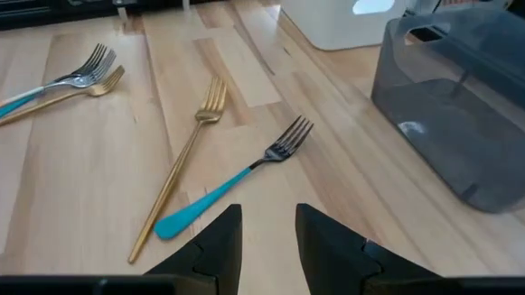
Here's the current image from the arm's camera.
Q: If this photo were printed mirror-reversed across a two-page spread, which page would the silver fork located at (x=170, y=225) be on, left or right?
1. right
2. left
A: 1
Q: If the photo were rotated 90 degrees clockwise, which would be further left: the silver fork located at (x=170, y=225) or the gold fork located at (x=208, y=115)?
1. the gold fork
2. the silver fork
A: 2
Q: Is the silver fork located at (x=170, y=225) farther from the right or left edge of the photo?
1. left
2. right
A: 2
